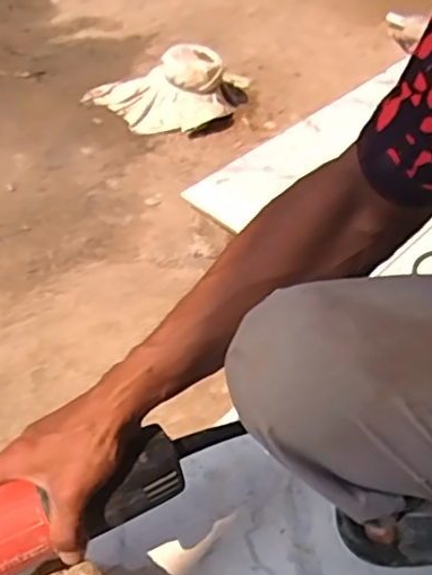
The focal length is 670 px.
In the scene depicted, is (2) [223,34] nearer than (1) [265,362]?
No

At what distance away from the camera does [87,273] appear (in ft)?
3.86

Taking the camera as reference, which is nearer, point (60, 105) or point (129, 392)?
point (129, 392)

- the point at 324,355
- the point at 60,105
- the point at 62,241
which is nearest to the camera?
the point at 324,355

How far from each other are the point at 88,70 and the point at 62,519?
59.74 inches

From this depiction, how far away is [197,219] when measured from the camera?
100.9 centimetres

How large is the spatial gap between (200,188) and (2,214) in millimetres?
504

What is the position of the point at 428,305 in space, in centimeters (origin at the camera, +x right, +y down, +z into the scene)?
(12.0, 1.0, 37.9)

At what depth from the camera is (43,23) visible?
193.3cm

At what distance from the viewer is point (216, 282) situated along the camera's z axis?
45.7 cm

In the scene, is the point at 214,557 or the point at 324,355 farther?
the point at 214,557

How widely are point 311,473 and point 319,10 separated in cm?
203.9

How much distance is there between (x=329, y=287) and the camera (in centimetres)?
38.6

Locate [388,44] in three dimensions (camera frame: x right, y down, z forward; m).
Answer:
(0.512, -0.722, 2.009)

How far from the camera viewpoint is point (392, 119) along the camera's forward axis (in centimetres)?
38.0

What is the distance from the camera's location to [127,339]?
3.052 feet

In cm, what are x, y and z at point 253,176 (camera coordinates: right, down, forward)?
(5.8, -17.1, 104.0)

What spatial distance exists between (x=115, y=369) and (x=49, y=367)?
0.47m

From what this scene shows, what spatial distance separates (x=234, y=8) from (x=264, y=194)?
4.325 feet

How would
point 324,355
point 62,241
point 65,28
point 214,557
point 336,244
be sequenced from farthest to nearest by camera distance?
point 65,28 > point 62,241 > point 214,557 > point 336,244 > point 324,355

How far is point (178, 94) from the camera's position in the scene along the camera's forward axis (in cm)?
159.3

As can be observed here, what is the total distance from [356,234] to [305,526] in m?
0.33

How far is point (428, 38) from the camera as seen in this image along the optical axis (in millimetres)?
349
